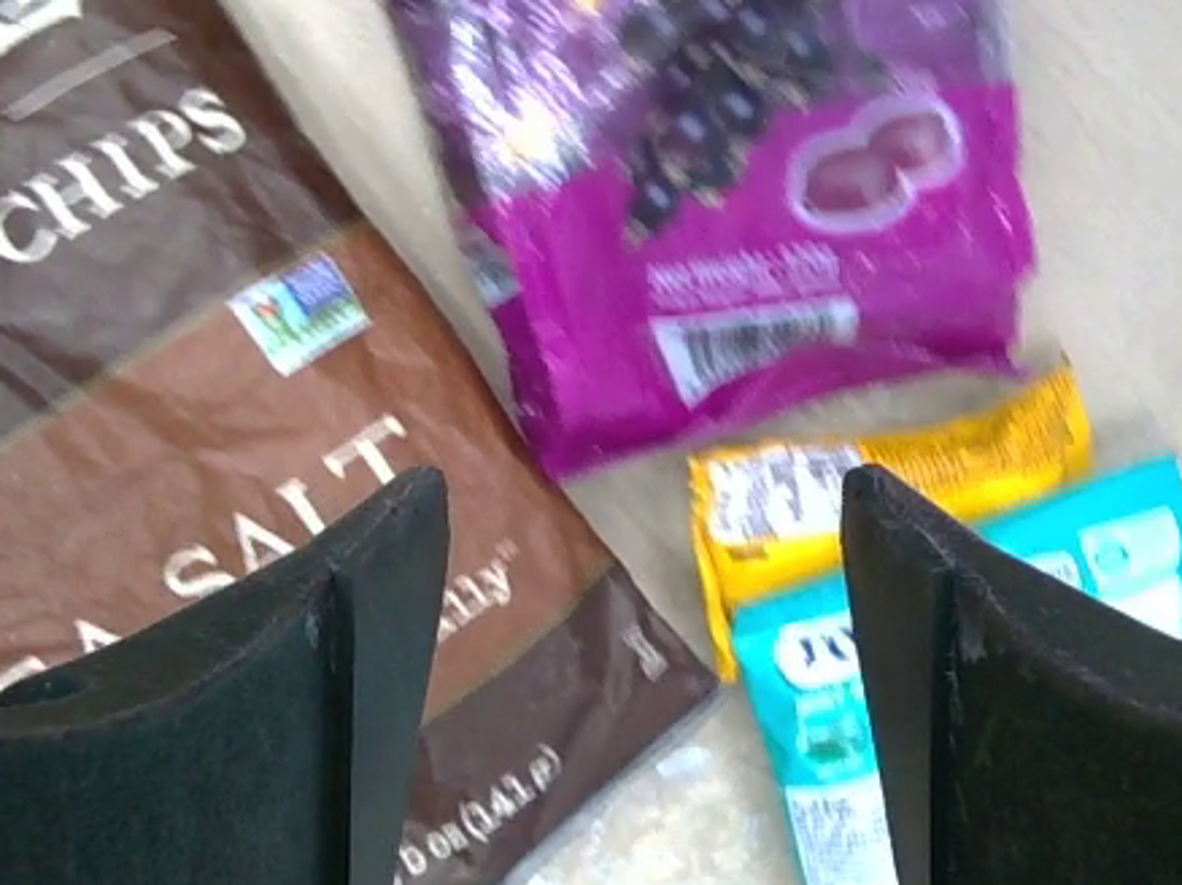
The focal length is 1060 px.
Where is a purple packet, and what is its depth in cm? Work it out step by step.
Location: (697, 14)
Opposite edges: (426, 123), (1000, 8)
Size in the image = sqrt((1000 - 426)^2 + (123 - 8)^2) = 585 px
Real size: about 13.0 cm
Distance from the camera = focal length * real size / size in the image = 1060 * 13.0 / 585 = 23.6 cm
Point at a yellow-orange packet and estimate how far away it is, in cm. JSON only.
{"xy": [770, 495], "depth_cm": 27.2}
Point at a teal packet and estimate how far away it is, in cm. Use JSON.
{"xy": [1110, 535], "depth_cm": 29.1}
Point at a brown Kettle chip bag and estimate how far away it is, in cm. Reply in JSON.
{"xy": [103, 346], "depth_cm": 21.9}
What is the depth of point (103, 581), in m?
0.225
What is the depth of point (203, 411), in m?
0.224
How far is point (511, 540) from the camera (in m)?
0.243
